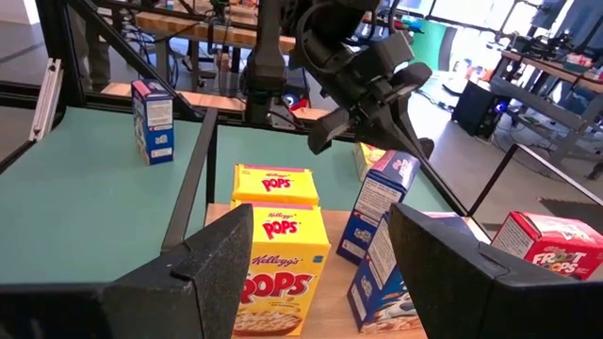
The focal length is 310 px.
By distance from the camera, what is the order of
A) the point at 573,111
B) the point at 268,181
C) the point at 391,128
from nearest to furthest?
the point at 268,181 < the point at 391,128 < the point at 573,111

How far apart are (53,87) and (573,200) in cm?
332.3

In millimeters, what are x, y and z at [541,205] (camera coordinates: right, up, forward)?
(1836, -292, 2312)

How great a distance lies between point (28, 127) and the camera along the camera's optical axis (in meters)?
0.537

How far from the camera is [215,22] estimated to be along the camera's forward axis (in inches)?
60.46

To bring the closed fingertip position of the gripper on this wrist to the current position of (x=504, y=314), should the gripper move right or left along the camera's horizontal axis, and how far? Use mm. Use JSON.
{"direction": "right", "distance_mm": 27}

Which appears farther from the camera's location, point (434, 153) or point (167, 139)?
point (434, 153)

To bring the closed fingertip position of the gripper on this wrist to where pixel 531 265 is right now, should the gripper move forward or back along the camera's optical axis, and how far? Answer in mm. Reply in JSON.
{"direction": "back", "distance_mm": 45}

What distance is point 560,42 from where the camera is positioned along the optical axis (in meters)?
3.268

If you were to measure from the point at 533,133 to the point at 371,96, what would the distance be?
13.592 ft

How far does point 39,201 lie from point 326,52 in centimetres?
41.8

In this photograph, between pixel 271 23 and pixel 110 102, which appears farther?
pixel 110 102

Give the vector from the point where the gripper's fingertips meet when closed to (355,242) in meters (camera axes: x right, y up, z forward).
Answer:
(0.053, -0.066, 0.239)

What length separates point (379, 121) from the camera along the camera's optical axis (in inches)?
13.45

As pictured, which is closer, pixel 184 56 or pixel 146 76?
pixel 146 76

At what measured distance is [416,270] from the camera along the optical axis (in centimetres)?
8.7

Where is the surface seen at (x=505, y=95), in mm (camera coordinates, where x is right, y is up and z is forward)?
(2146, 750, 3178)

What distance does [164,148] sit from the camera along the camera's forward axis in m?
0.508

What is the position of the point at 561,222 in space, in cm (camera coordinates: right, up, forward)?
(24.5, -5.2, 28.5)

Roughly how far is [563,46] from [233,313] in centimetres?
446.0

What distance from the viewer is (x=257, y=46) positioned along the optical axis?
582 mm

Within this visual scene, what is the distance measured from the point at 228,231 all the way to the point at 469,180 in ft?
8.970

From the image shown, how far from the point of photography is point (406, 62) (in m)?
0.316

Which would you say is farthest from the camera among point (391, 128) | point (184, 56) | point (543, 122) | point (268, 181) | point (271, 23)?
point (543, 122)

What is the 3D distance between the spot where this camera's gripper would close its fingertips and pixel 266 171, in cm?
16.6

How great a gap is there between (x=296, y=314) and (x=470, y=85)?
12.509 feet

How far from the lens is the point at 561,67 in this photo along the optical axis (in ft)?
10.026
